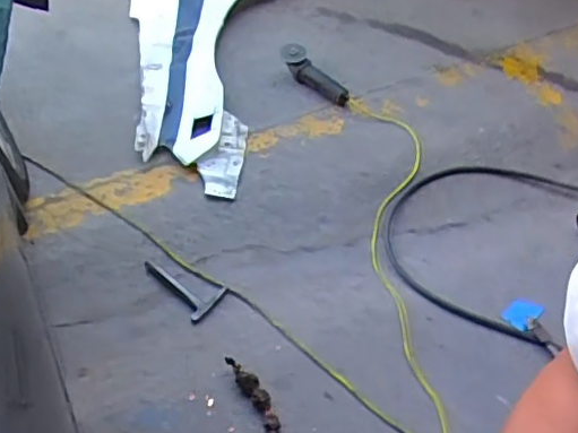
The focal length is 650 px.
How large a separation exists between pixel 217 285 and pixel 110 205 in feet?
1.275

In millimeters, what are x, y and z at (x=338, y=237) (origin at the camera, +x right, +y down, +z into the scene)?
(134, 58, 1760)

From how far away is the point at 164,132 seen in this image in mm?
2003

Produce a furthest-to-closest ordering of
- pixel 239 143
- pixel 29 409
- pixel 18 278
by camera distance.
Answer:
pixel 239 143, pixel 18 278, pixel 29 409

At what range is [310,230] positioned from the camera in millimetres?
1759

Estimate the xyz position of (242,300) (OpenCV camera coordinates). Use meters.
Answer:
(-0.116, 0.209, 1.641)

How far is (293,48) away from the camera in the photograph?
82.29 inches

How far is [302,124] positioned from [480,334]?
32.26 inches

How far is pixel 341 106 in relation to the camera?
202.3cm

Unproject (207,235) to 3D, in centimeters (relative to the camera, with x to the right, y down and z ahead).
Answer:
(-21.8, 5.1, 176.1)

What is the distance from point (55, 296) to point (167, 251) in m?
0.295

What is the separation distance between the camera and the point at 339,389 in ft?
4.807

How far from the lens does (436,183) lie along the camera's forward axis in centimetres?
184.8

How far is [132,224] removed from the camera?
176.2 cm

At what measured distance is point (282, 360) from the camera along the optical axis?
1.500 m

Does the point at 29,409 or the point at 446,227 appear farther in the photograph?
the point at 446,227

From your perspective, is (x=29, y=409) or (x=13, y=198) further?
(x=13, y=198)

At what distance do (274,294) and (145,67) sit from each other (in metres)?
0.907

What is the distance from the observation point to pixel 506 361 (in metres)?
1.426

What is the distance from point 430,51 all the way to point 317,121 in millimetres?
474

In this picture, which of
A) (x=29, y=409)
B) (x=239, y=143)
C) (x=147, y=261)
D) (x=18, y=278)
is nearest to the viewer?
(x=29, y=409)

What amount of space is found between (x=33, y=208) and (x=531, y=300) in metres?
1.306

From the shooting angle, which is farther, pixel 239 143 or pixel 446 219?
pixel 239 143
